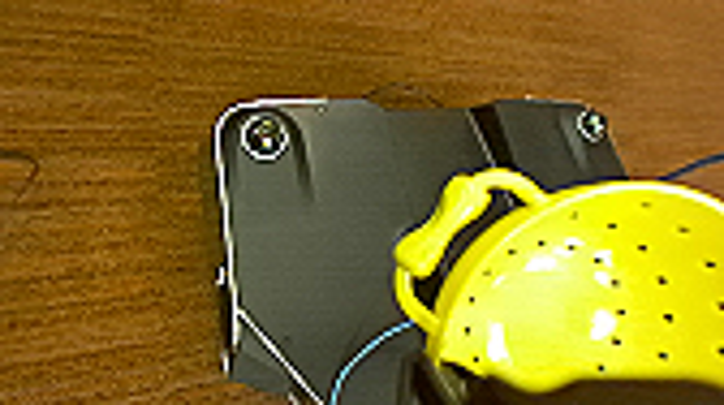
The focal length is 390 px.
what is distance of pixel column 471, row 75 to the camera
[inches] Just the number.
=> 30.9
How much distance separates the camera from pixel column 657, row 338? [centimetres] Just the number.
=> 13.0
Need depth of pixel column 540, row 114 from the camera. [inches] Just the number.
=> 25.6
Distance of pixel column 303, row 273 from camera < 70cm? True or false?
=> true
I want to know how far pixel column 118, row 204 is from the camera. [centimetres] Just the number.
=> 55.4
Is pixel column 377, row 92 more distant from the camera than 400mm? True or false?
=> true
